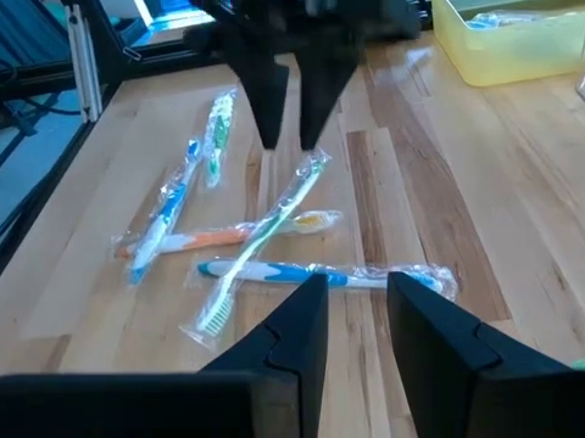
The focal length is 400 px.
The point at (99, 49) or the point at (9, 32): which one is nearer the camera? the point at (99, 49)
Let me know the depth of the point at (436, 41). 50.5 cm
Please determine how far apart the point at (436, 41) and the point at (9, 32) are. 283.3 cm
How far back from the lens is the point at (71, 146)? 49.3 cm
